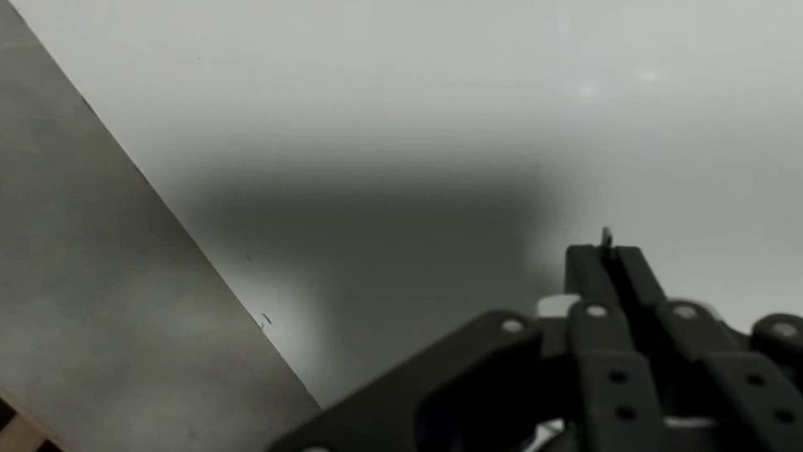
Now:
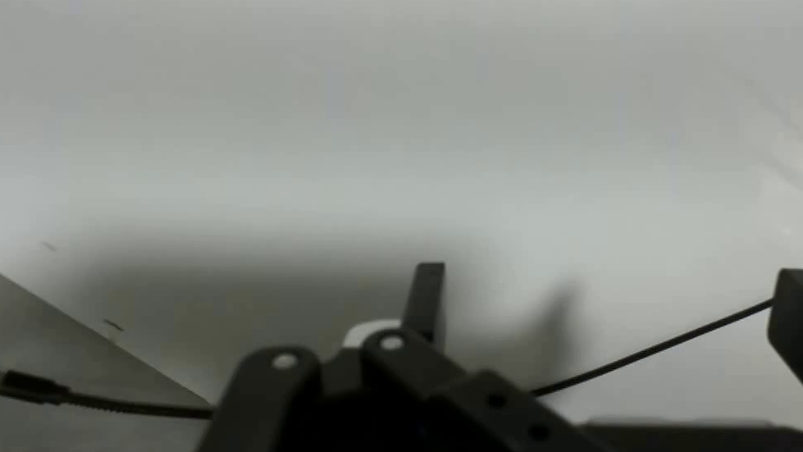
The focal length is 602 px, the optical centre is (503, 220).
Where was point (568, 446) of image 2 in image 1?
on the gripper
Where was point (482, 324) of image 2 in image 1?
hidden
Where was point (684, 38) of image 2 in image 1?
[769, 247]
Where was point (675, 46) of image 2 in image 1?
[759, 251]
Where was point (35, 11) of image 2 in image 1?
[294, 117]
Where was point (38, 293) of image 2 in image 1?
[222, 285]
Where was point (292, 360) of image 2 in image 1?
on the gripper
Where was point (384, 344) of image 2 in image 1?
on the gripper
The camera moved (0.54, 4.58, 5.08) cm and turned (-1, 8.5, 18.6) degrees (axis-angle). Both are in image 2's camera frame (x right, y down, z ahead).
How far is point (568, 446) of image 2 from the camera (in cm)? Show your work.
Match in image 1: it moves with the camera, so can't triangulate
Estimated depth ≈ 8.1 cm
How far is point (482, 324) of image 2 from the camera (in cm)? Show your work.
Match in image 1: hidden, so can't triangulate
Estimated depth ≈ 27.6 cm
